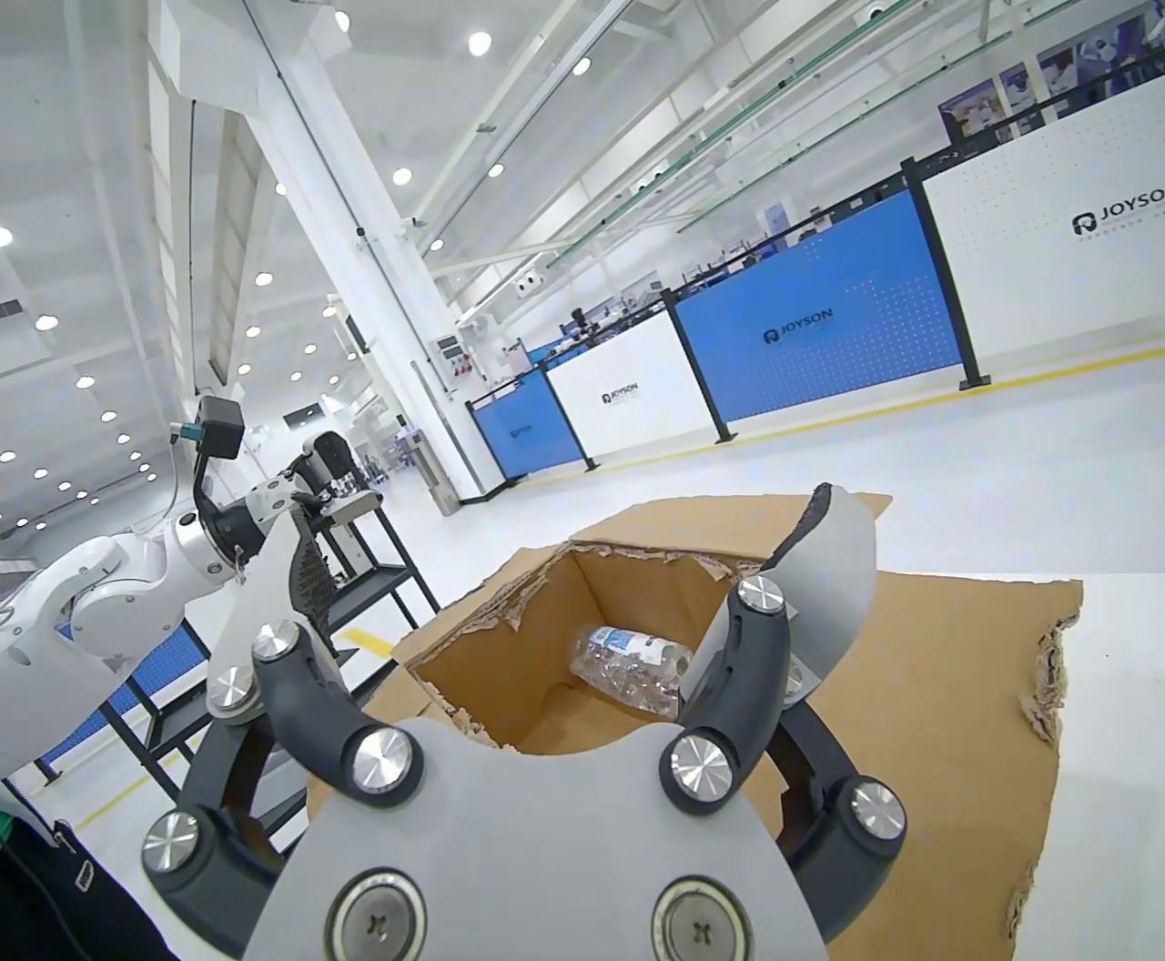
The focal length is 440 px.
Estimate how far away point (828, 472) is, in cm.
210.1
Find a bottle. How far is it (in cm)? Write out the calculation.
Position in the image: (637, 669)
Opposite edges: (619, 701), (638, 631)
Apparent size = √((638 − 619)² + (701 − 631)²) = 73 px
Real size ≈ 6.8 cm
Distance = focal length × real size / apparent size = 440 × 6.8 / 73 = 41.0 cm
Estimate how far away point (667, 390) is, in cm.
342.0
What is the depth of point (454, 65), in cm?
380.5
